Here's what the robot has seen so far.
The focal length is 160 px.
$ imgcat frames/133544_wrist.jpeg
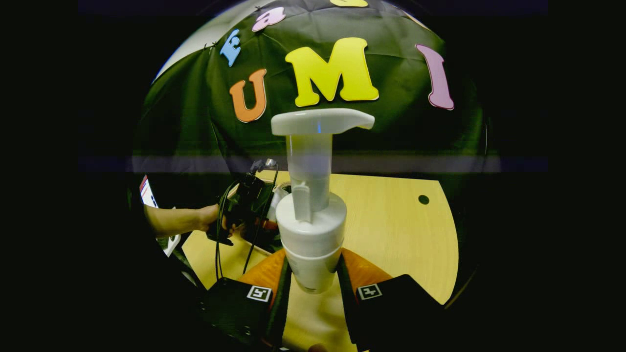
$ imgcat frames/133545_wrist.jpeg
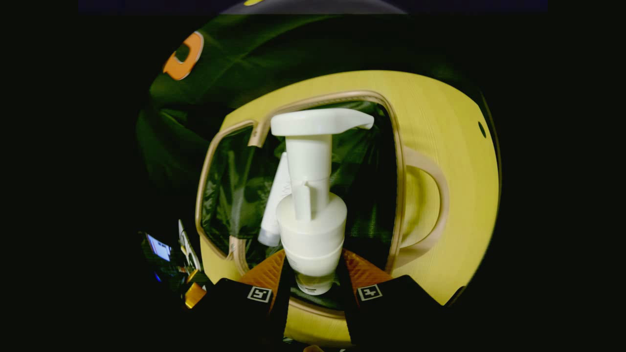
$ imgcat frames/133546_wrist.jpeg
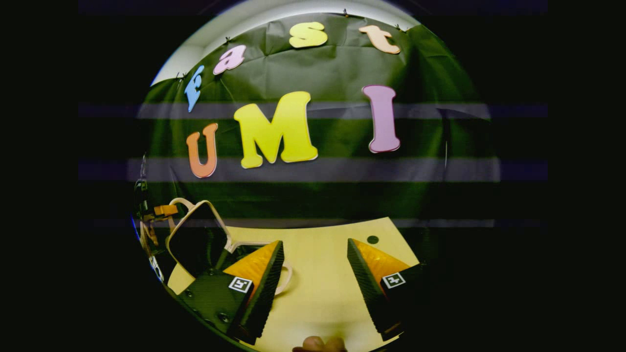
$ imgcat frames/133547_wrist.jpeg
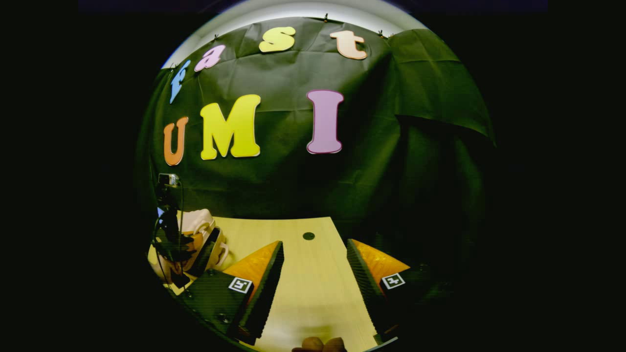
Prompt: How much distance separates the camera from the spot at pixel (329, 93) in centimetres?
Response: 60.3

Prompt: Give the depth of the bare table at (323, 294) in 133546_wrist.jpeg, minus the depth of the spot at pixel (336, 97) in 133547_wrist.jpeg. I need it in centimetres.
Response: -19.7

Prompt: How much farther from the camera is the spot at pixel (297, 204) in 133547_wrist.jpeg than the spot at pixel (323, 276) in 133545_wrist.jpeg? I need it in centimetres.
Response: 74.1

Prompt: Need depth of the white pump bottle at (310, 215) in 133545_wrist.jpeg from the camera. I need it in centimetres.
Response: 8.0

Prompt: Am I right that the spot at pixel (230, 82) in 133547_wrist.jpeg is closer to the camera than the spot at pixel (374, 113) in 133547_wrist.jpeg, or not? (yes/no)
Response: yes

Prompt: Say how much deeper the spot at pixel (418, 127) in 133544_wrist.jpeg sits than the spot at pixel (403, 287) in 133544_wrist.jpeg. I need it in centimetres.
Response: 46.0

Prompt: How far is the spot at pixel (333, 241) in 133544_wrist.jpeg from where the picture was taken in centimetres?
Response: 8.8

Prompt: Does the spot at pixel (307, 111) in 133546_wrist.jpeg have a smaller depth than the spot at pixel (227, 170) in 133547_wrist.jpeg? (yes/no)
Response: yes

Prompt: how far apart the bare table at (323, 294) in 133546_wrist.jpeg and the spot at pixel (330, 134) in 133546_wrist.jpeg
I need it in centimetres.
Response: 68.2

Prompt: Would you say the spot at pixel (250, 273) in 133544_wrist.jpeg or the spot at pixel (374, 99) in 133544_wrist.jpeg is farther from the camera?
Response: spot at pixel (374, 99) in 133544_wrist.jpeg

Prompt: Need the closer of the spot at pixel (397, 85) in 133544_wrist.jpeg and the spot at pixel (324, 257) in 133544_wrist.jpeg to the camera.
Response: spot at pixel (324, 257) in 133544_wrist.jpeg

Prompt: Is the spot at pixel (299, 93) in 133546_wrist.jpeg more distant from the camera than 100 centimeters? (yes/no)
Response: no

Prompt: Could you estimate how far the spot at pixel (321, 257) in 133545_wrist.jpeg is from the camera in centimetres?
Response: 8.9

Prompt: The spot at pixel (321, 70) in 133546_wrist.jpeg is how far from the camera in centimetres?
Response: 50.8

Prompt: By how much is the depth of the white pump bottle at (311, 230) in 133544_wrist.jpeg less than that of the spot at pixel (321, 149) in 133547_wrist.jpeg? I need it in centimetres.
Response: 63.3

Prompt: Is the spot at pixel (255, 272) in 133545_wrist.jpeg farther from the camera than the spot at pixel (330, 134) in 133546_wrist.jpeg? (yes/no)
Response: no

